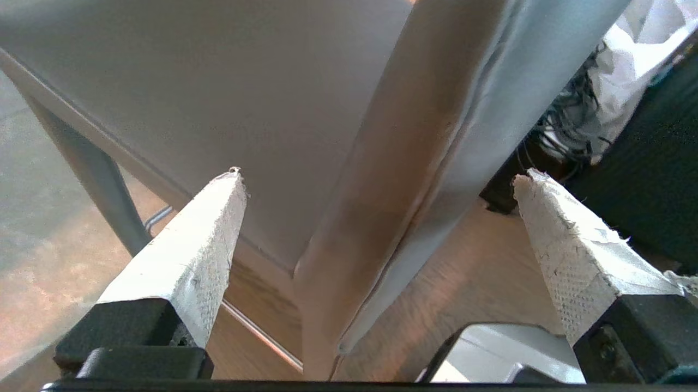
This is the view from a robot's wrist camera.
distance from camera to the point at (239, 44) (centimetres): 36.3
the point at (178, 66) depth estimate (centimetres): 33.6
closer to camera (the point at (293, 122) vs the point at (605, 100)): point at (293, 122)
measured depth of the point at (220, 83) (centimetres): 33.3
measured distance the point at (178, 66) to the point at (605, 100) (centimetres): 76.5
